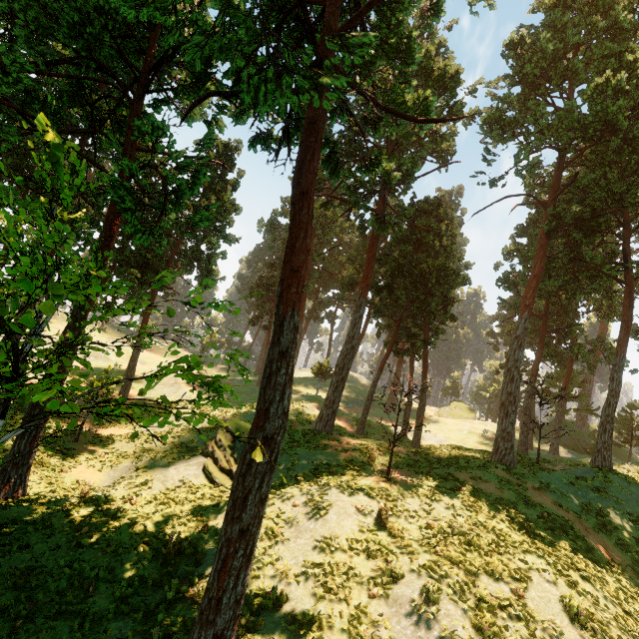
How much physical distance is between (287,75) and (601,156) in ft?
100

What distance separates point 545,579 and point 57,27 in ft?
90.9

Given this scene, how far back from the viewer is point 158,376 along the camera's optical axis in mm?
9023

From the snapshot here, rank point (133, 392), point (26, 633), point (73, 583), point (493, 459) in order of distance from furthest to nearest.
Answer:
point (133, 392) > point (493, 459) > point (73, 583) > point (26, 633)

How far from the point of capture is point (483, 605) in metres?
8.93

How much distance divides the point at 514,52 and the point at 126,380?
30.0 metres

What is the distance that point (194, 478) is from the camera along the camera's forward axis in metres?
15.6

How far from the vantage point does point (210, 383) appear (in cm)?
895

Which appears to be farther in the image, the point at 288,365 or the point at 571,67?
the point at 571,67

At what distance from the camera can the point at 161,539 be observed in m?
11.7

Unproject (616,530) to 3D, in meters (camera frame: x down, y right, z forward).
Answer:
(10.54, 14.83, 15.95)

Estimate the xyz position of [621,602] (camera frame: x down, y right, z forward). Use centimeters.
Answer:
(950, 1013, 1072)

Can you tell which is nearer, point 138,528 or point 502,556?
point 502,556

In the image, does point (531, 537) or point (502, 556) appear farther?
point (531, 537)

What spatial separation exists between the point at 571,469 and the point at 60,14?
3769 cm

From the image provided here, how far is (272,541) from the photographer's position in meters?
11.6

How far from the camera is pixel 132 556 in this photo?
35.5 feet

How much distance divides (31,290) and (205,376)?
220 inches

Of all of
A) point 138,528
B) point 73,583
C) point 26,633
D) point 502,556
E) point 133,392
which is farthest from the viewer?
point 133,392

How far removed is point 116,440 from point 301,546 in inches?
681

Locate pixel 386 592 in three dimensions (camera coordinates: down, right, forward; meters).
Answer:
(8.24, 2.03, 9.64)

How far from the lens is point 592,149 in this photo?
24844 mm

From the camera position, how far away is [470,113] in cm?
2925
